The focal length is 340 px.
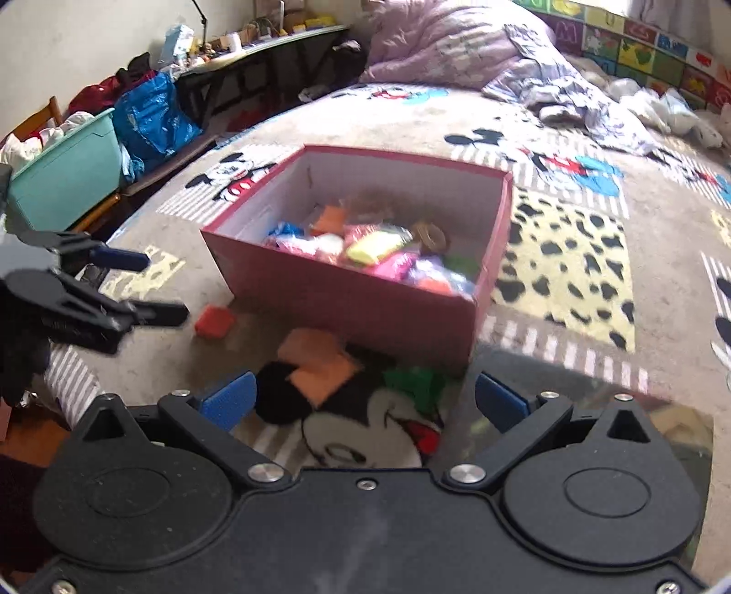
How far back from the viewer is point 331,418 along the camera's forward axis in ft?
0.932

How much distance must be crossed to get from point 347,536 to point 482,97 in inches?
42.66

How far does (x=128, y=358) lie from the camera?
1.119ft

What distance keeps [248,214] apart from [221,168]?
387mm

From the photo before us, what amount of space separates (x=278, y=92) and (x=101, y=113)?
4.333ft

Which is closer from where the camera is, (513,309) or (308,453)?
(308,453)

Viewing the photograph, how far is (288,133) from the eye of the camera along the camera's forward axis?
76.1cm

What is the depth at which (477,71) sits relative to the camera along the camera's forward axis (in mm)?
886

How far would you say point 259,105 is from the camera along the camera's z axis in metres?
1.817

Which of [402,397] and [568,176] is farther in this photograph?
[568,176]

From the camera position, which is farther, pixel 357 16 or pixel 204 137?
pixel 357 16

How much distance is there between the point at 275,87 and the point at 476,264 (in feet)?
6.850

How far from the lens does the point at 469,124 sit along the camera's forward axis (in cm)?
69.9

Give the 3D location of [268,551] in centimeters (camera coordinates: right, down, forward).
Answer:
(-1.5, 3.8, 3.8)

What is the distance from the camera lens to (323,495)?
0.171 feet

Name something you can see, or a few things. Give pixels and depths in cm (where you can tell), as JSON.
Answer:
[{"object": "orange packets", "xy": [320, 361], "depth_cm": 30.9}, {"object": "teal bin", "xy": [69, 178]}, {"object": "green packet", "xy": [418, 382], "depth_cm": 28.9}, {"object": "red packet", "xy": [215, 321], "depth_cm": 35.4}]

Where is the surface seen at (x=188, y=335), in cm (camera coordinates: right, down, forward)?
(-20.9, 4.6, 35.8)

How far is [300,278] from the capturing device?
0.290 metres
